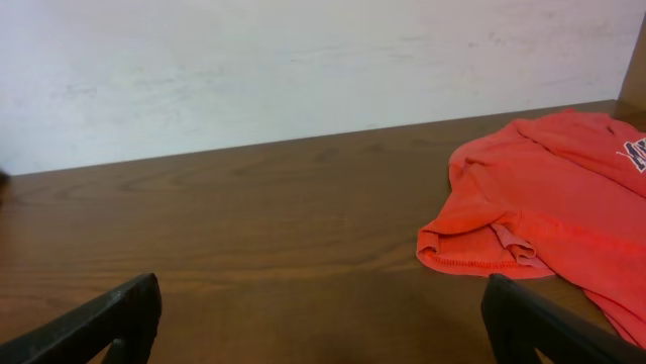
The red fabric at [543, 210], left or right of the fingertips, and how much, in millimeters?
227 millimeters right
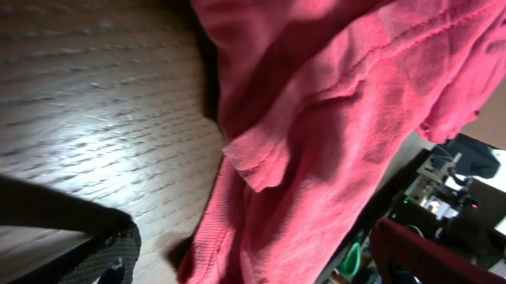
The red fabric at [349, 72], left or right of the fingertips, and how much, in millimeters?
33 millimeters right
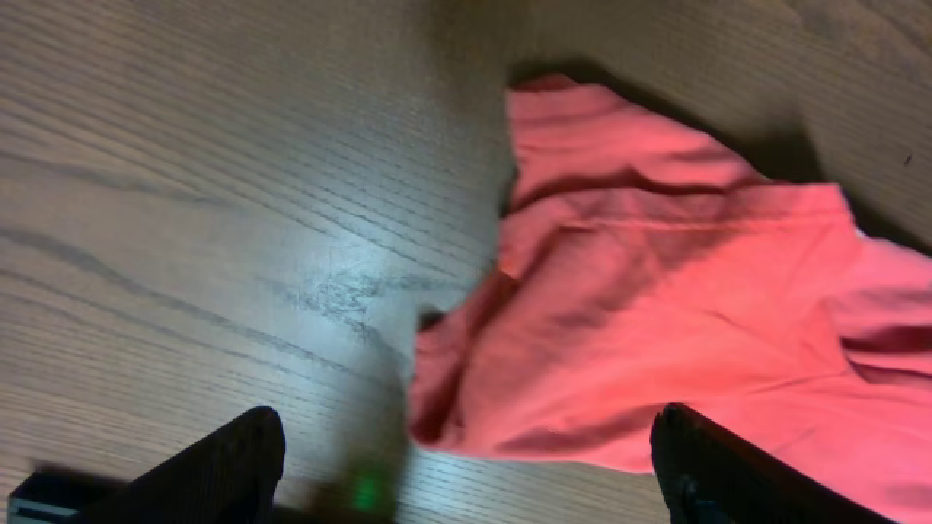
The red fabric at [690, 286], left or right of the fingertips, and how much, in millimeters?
119 millimeters right
